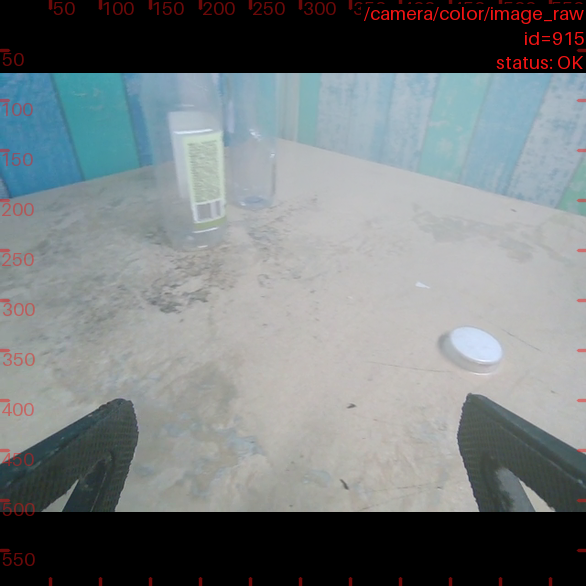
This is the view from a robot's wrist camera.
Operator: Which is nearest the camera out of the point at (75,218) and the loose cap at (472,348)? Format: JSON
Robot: {"estimate": "loose cap at (472,348)"}
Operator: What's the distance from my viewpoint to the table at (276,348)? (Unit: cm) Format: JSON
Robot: {"estimate_cm": 26.1}
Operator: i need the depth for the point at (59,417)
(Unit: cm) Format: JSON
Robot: {"estimate_cm": 20.5}
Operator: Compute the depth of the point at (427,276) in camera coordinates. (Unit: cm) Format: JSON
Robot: {"estimate_cm": 35.5}
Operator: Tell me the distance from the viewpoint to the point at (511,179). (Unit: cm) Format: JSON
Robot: {"estimate_cm": 60.4}
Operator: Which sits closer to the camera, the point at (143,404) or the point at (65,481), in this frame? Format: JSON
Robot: {"estimate": "point at (65,481)"}
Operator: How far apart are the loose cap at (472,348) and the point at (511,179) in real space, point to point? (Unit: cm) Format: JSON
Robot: {"estimate_cm": 48.2}
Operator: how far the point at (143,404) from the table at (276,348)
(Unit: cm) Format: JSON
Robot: {"estimate_cm": 9.5}
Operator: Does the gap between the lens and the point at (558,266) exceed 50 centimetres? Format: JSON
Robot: {"estimate": false}
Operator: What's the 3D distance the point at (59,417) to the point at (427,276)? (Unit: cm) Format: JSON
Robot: {"estimate_cm": 31.9}
